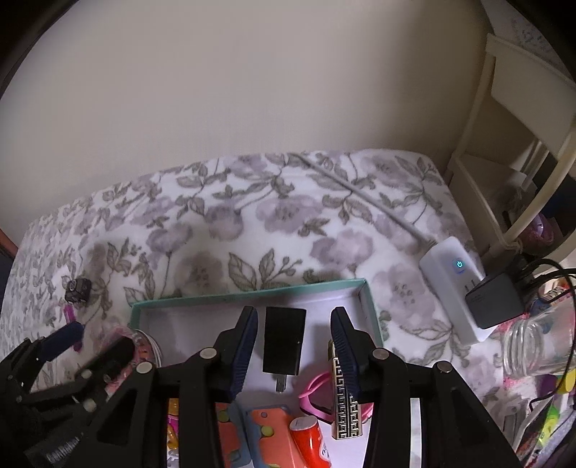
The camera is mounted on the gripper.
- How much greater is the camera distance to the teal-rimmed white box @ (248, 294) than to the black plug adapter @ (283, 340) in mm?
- The gap is 34 mm.
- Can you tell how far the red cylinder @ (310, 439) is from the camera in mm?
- Around 116 mm.
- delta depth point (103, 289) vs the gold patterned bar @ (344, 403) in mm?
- 95 mm more distance.
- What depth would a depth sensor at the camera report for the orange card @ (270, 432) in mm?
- It's roughly 130 mm from the lens.
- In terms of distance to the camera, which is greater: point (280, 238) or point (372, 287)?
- Point (280, 238), it's more distant.
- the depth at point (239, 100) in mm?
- That's 267 mm.
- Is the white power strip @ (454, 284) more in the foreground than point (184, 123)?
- Yep.
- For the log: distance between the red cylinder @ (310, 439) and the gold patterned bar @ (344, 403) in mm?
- My estimate is 37 mm.
